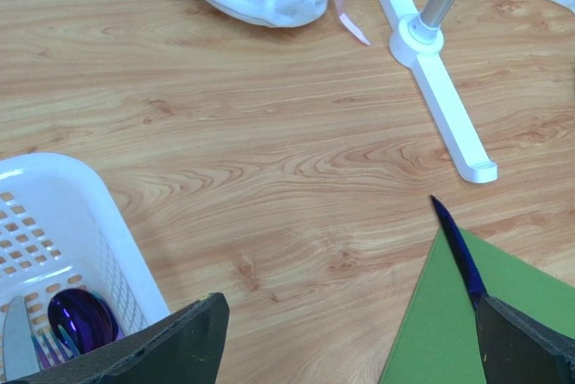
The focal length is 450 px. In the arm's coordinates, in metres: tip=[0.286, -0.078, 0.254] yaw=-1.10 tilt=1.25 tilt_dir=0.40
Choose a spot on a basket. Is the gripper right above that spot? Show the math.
Basket: at (32, 206)
Spot straight below the gripper: (284, 377)
Offset right in the image ~ -0.179 m
Offset up in the image ~ 0.093 m
Image right, in the arm's axes = (cos(yaw), sin(yaw)) = (cos(-1.10), sin(-1.10)) = (0.454, -0.891)
Image up, in the arm's axes = (-sin(yaw), cos(yaw)) = (0.891, 0.454)
Move = offset right * image right + offset up * image up = -0.179 * (0.454, -0.891) + 0.093 * (0.891, 0.454) = (0.002, 0.202) m
Goal = tip + move = (0.286, -0.078) + (0.002, 0.202) = (0.288, 0.124) m
Length of the move = sqrt(0.002**2 + 0.202**2) = 0.202 m
Lined up (within 0.02 m)? 0.202 >= 0.02, so no
